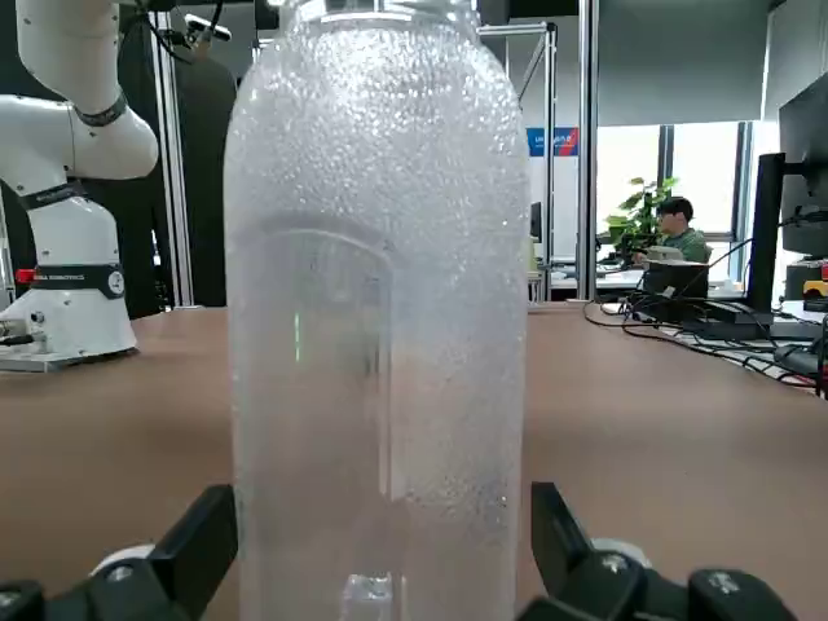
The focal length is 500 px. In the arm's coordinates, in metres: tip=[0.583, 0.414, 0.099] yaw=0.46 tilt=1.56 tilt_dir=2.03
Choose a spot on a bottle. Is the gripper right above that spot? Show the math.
Bottle: pixel (378, 155)
Going straight down, the gripper lands: below the image
Offset right in the image ~ 0.001 m
Offset up in the image ~ -0.035 m, after correcting for the viewing angle (in raw pixels, the point is above the landing spot)
Image right, in the arm's axes = (cos(yaw), sin(yaw)) = (cos(0.46), sin(0.46)) = (0.896, 0.444)
Image up, in the arm's axes = (-sin(yaw), cos(yaw)) = (-0.444, 0.896)
Move = offset right * image right + offset up * image up = 0.001 * (0.896, 0.444) + (-0.035) * (-0.444, 0.896) = (0.016, -0.031) m
Goal = tip + move = (0.583, 0.414) + (0.016, -0.031) = (0.599, 0.383) m
Distance to move = sqrt(0.016**2 + (-0.031)**2) = 0.035 m
Lined up (within 0.02 m)? 0.035 >= 0.02, so no
